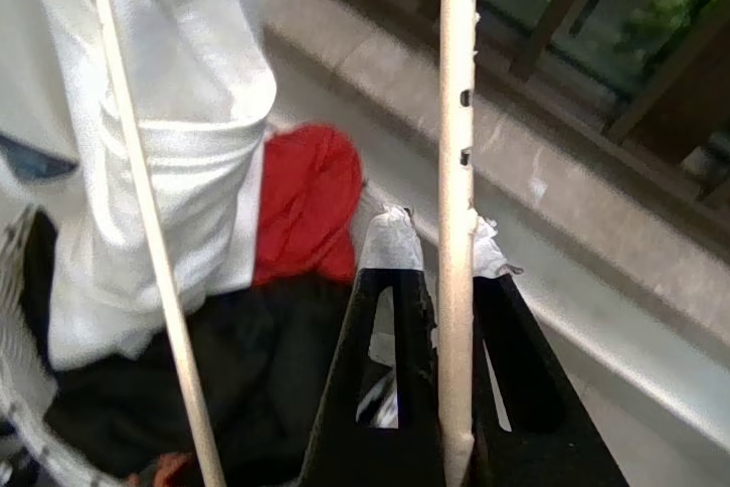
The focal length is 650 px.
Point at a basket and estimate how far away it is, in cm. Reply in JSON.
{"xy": [29, 372], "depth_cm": 54.4}
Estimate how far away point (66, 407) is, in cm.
53.3
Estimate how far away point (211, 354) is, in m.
0.545
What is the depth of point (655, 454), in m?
0.926
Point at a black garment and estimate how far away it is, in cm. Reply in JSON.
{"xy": [260, 370], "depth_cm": 54.9}
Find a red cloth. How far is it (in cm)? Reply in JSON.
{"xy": [305, 200], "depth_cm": 57.0}
